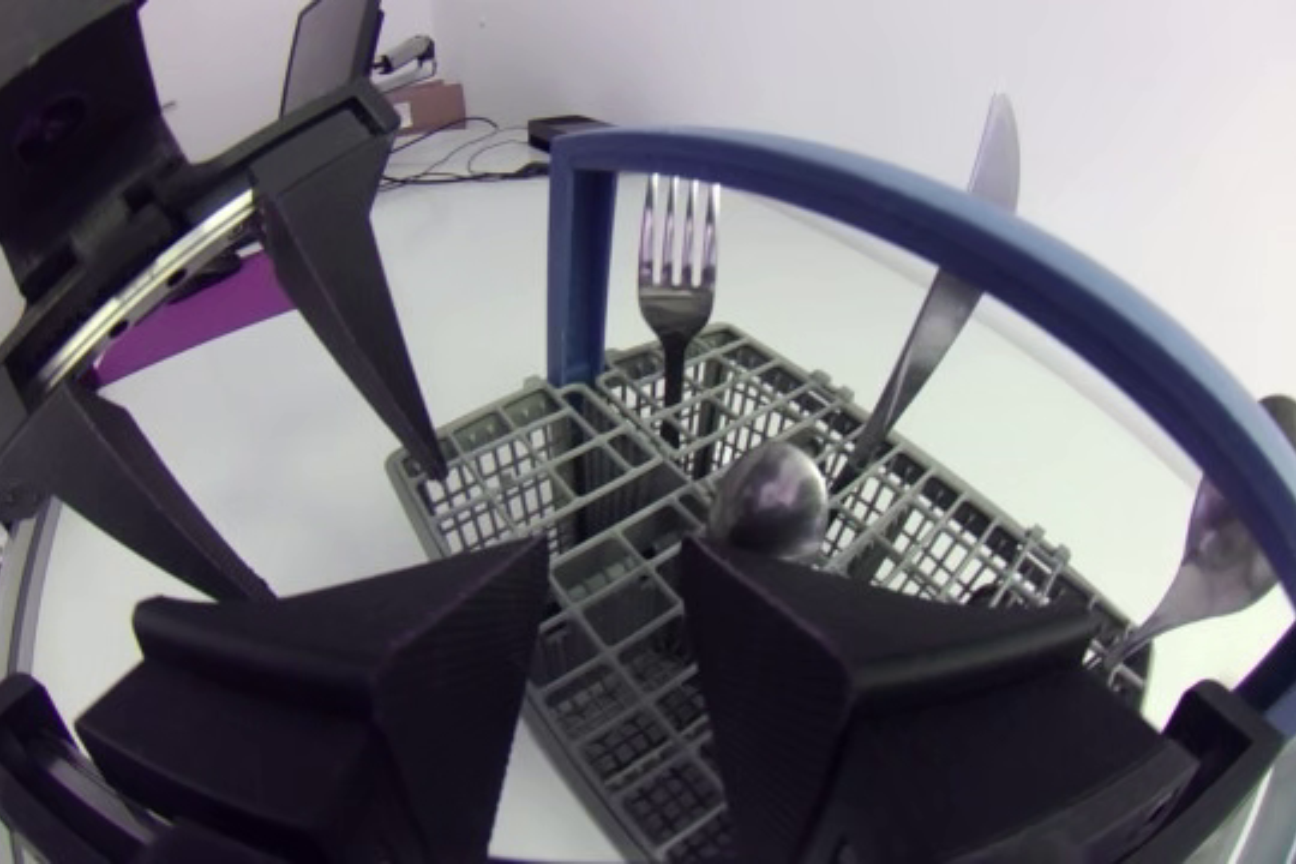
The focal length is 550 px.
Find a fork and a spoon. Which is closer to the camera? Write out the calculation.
Fork: at (678, 238), depth ≈ 15.6 cm
Spoon: at (769, 502), depth ≈ 9.9 cm
Compare the depths: 9.9 < 15.6
Closer: spoon
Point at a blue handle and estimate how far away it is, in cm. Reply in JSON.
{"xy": [577, 289], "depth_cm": 16.4}
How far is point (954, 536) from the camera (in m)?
0.142
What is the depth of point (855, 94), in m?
0.533
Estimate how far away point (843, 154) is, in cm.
7.3
